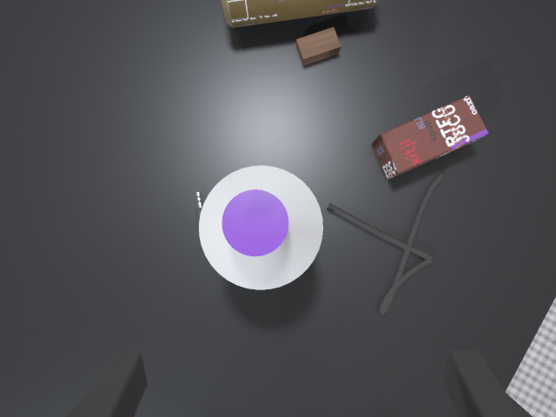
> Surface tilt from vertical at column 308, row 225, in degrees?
37
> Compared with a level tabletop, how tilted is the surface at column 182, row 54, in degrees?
0
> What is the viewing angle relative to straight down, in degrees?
5
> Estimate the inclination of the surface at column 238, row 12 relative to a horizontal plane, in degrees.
76
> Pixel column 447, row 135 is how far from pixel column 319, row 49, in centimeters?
12.3
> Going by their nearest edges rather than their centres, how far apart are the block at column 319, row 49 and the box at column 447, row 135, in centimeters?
8.2
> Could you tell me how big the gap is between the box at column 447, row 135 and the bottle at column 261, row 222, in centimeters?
7.3
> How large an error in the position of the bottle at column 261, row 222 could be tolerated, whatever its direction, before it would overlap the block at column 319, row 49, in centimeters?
10.8
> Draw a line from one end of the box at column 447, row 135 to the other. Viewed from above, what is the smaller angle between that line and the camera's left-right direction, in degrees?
24
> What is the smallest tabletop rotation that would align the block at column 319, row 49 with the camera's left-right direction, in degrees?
19
